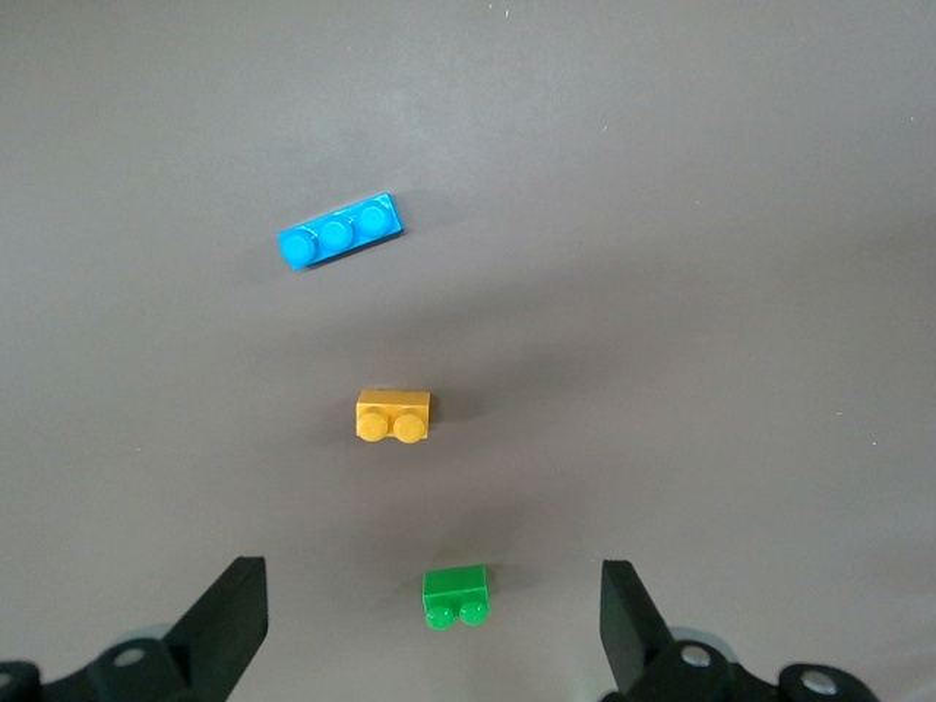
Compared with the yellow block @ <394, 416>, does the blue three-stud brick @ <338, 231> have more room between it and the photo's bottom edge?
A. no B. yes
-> B. yes
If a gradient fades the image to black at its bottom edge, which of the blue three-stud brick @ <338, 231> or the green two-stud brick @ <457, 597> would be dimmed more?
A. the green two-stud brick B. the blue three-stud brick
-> A. the green two-stud brick
